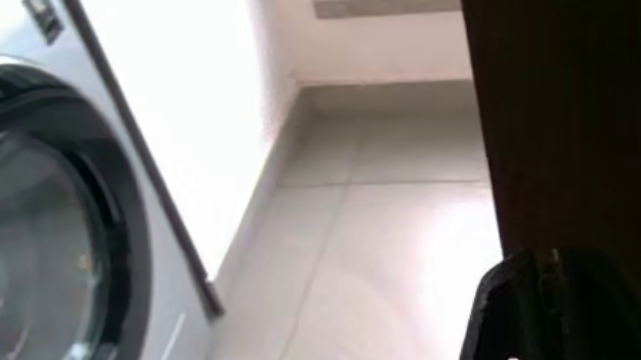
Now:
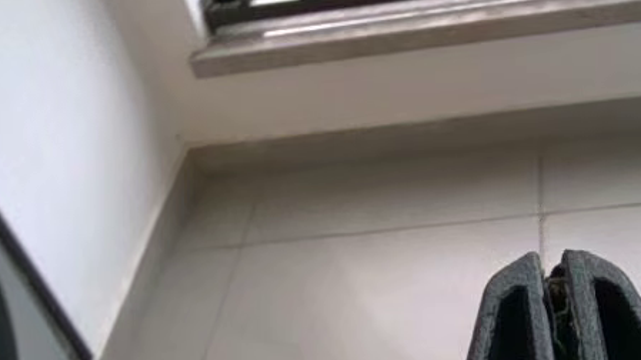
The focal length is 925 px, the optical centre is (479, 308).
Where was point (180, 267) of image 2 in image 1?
[287, 201]
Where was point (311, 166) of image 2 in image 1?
[418, 113]
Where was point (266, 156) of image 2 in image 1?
[375, 100]
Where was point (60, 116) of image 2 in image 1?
[196, 44]
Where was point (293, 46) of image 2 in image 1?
out of view
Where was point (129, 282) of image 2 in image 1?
[244, 208]
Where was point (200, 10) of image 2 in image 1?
out of view
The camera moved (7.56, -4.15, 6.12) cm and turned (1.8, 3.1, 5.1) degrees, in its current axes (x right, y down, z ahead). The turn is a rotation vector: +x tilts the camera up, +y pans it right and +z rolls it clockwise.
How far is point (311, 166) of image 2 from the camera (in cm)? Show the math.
Same point in image 1: (418, 113)
Lens distortion: small
Corrected for the turn = (418, 113) rotated by (-1.8, -3.1, -5.1) degrees = (352, 151)
Shift in x = 352 − 311 = 41 px
Pixels from centre = 352 − 479 = -127 px
Depth = (focal length × move right − pixels from centre × move ahead) / shift = (925 × 7.56 − (-127) × 6.12) / 41 = (6993 − (-777.24)) / 41 = 7770.24 / 41 = 189.5 cm
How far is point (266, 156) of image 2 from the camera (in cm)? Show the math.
Same point in image 1: (375, 100)
Lens distortion: small
Corrected for the turn = (375, 100) rotated by (-1.8, -3.1, -5.1) degrees = (308, 141)
Shift in x = 308 − 266 = 42 px
Pixels from centre = 308 − 479 = -171 px
Depth = (focal length × move right − pixels from centre × move ahead) / shift = (925 × 7.56 − (-171) × 6.12) / 42 = (6993 − (-1046.52)) / 42 = 8039.52 / 42 = 191.4 cm
